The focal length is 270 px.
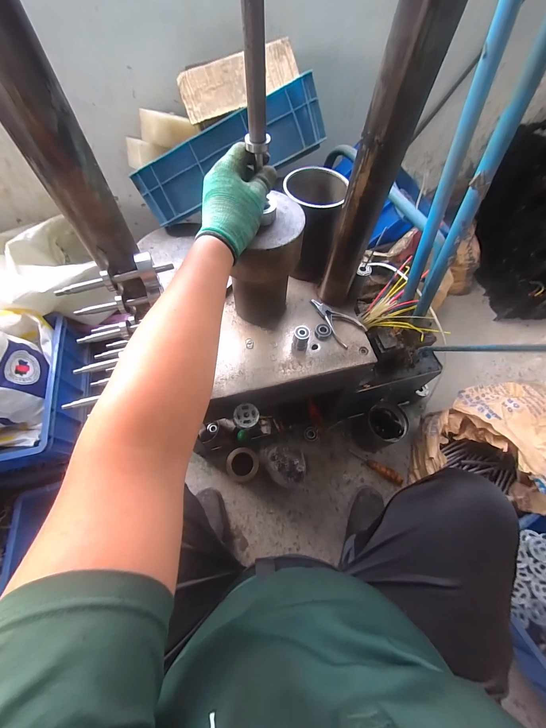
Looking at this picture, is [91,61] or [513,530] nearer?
[513,530]

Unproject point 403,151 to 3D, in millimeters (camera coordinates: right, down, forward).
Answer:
(174, -283, 364)

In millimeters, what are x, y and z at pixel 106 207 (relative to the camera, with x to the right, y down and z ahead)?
(-205, -193, 335)

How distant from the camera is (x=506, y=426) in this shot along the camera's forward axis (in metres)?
0.749

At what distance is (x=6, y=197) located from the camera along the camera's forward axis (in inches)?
30.52

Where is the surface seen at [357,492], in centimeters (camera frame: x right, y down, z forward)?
(25.9, 39.6, 83.7)

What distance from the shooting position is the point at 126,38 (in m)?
0.604

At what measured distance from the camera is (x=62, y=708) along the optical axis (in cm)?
12.7

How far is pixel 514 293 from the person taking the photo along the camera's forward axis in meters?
1.129

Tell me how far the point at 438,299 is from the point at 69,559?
1202 mm

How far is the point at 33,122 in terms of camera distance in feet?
0.836

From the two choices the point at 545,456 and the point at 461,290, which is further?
the point at 461,290

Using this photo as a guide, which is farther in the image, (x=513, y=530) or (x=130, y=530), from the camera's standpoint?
(x=513, y=530)

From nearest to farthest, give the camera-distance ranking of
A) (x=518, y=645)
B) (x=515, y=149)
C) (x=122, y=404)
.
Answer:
1. (x=122, y=404)
2. (x=518, y=645)
3. (x=515, y=149)

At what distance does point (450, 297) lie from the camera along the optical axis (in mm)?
1229

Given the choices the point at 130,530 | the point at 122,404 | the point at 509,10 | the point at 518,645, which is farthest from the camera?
the point at 518,645

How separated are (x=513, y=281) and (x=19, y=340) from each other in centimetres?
171.0

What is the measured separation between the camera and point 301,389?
90.3cm

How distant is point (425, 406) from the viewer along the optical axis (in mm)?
975

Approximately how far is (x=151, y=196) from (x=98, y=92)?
0.321 metres

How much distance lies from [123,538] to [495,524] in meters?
0.450

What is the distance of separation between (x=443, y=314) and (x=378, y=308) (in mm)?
738

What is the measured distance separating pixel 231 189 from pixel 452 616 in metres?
0.620
